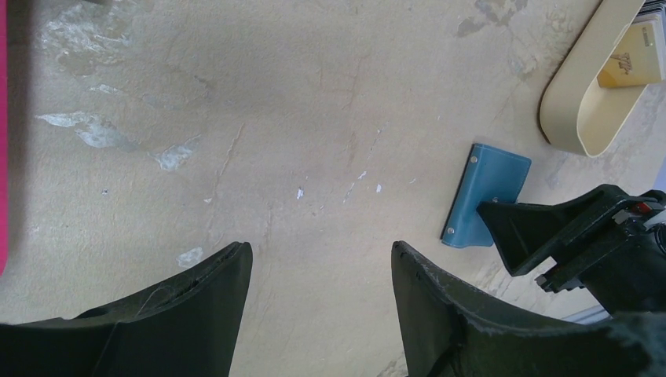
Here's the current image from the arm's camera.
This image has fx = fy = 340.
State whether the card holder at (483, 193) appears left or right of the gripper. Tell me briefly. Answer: Right!
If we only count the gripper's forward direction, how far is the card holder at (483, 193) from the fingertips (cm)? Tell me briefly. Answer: About 14.0 cm.
